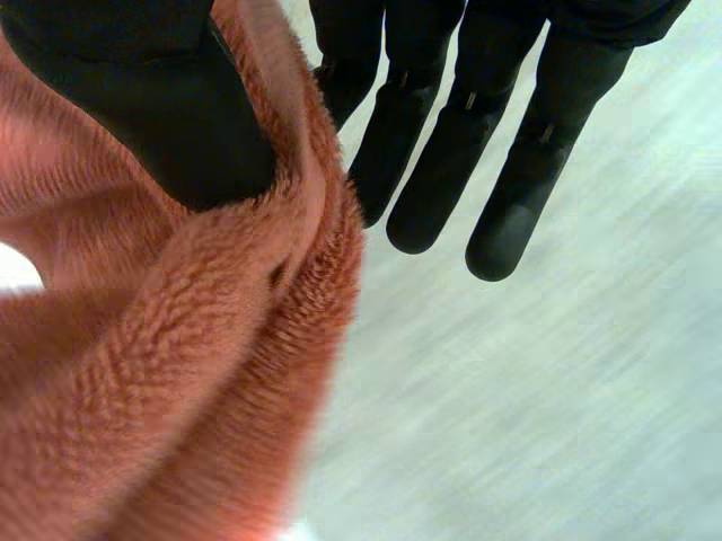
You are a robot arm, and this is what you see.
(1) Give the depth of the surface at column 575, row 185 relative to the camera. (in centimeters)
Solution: I'd say 48.3 centimeters.
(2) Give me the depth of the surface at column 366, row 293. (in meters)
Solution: 0.500 meters from the camera.
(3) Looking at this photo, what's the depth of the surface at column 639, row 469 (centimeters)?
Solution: Around 40.9 centimeters.
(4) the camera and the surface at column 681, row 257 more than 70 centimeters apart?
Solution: Nope
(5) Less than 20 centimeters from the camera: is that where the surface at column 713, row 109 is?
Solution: Nope
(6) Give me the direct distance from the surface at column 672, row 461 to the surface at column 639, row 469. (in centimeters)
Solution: Just about 3.0 centimeters.
